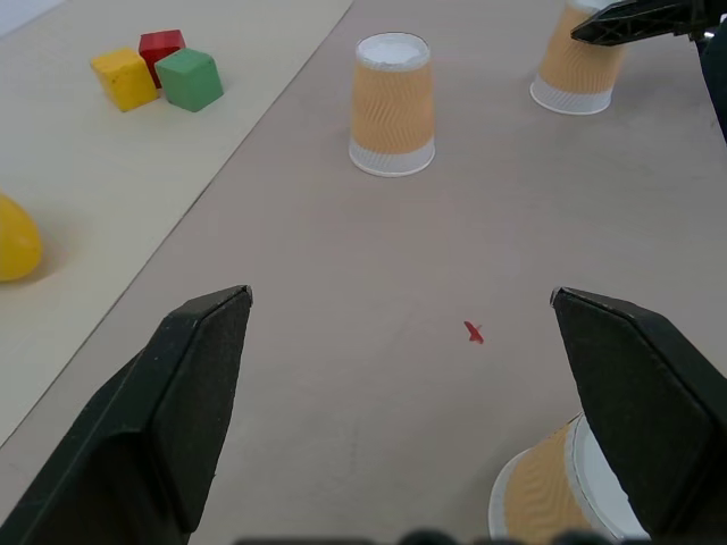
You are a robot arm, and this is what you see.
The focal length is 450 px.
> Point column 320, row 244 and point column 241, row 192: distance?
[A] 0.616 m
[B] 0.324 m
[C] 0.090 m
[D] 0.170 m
C
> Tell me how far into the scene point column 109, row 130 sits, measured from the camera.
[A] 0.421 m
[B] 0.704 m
A
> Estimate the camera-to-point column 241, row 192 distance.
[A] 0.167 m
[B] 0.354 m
B
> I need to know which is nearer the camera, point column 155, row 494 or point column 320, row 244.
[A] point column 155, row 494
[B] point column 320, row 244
A
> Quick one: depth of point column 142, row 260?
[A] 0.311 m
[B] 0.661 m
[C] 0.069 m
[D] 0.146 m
A
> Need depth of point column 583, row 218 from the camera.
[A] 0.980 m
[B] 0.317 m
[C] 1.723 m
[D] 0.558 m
B
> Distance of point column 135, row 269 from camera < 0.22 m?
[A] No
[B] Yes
A
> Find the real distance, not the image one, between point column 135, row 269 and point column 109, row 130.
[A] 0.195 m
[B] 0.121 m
A
